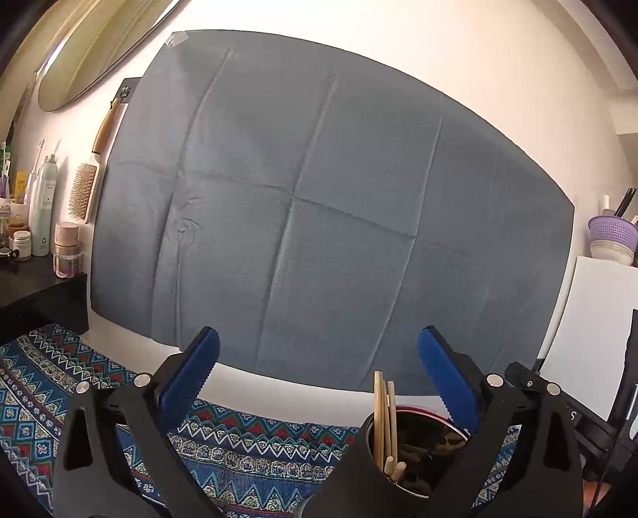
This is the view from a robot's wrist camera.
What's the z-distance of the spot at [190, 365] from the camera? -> roughly 8.0 cm
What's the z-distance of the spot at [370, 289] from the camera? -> roughly 38.8 cm
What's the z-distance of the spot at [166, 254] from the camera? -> roughly 35.0 cm
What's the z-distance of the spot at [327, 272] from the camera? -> roughly 37.7 cm
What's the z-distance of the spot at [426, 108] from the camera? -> roughly 35.6 cm
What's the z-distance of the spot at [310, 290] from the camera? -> roughly 37.9 cm
